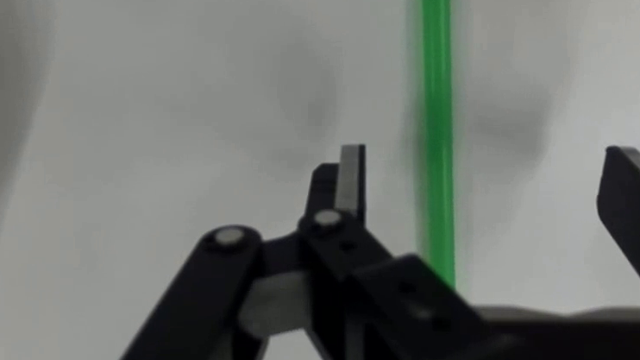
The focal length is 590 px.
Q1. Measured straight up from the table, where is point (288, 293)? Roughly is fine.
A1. ~67 millimeters.

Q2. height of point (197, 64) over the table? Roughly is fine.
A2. ~0 millimeters.

